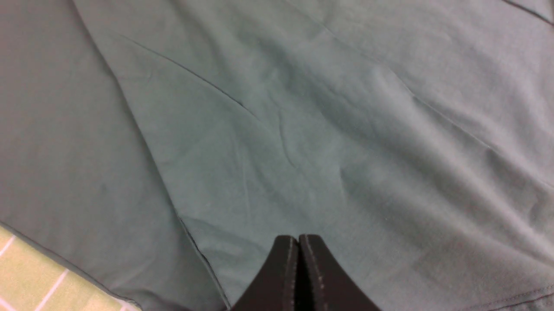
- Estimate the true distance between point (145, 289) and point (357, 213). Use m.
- 0.146 m.
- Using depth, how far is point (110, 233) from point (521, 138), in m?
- 0.293 m.
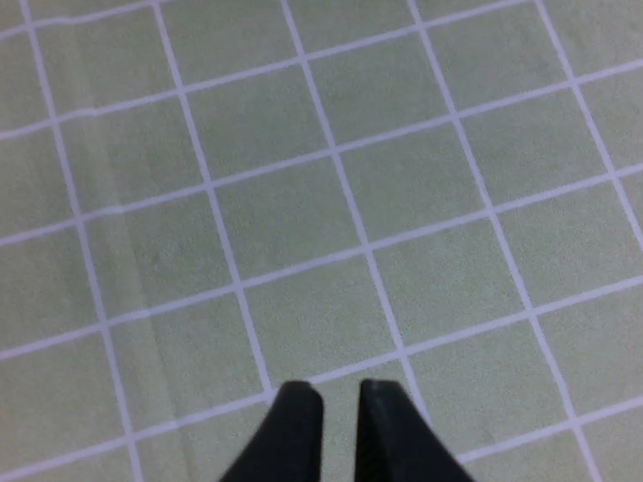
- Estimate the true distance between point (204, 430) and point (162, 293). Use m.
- 0.050 m.
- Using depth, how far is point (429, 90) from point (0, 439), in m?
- 0.197 m.
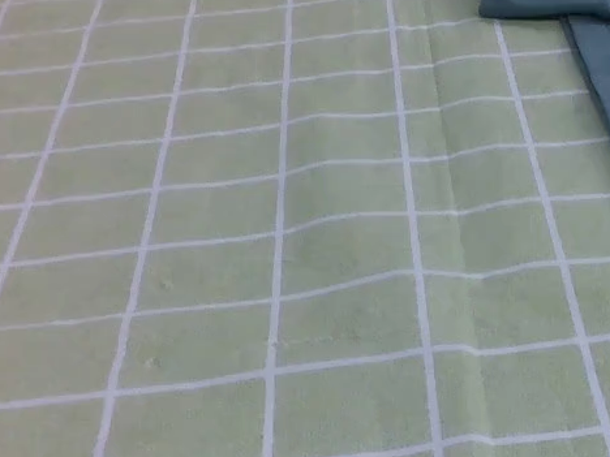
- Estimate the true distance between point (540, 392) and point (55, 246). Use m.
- 0.192 m.
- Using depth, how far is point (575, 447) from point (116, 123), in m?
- 0.270 m.
